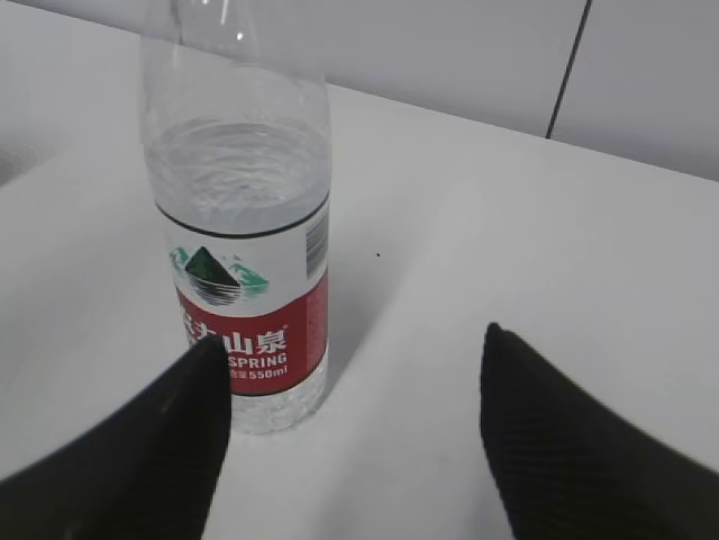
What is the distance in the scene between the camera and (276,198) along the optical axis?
0.176m

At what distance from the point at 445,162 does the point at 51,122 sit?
13.22 inches

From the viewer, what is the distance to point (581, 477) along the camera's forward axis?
0.240 feet

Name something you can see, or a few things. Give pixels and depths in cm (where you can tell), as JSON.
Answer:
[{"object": "water", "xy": [242, 163]}, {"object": "bottle", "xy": [242, 225], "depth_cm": 17.6}]

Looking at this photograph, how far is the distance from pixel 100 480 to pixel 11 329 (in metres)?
0.284

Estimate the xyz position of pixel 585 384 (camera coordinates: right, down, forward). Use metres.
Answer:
(0.118, 0.071, 0.292)

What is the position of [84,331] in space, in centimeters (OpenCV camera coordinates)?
(-15.2, 4.5, 30.4)

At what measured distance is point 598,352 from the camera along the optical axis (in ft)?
1.012

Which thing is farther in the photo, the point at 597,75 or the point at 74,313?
the point at 597,75

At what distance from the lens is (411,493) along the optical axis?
0.243 m

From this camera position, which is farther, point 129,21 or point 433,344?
point 129,21

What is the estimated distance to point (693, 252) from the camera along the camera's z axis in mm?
379

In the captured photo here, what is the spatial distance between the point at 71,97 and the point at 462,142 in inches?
14.06

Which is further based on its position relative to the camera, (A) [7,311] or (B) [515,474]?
(A) [7,311]

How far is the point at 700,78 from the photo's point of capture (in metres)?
0.436

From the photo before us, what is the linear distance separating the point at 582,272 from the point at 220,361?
0.990ft

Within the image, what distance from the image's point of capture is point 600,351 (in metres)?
0.309

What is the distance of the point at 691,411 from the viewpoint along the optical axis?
11.11 inches
